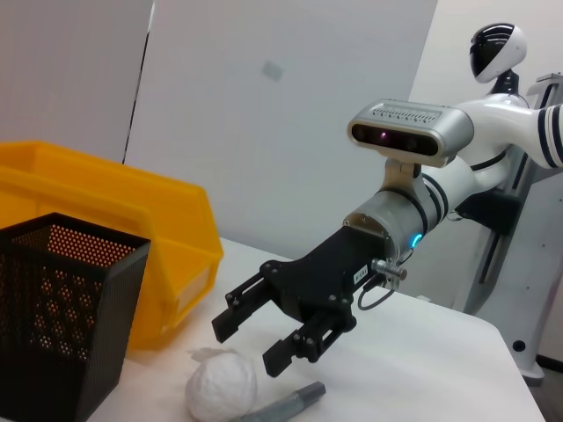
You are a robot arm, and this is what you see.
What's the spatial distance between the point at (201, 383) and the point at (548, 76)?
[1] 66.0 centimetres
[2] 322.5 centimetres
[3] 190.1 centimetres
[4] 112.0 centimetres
3
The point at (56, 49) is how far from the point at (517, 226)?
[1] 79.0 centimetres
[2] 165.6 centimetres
2
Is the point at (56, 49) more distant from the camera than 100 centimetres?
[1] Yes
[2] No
2
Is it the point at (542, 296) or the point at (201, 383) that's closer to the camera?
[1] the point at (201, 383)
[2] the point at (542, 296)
1
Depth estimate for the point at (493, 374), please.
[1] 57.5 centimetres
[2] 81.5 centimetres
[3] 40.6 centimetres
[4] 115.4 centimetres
1
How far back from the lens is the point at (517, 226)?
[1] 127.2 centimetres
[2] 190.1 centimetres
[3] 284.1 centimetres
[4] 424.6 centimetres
2
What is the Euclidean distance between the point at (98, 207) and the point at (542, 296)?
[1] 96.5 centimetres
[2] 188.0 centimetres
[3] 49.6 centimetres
2
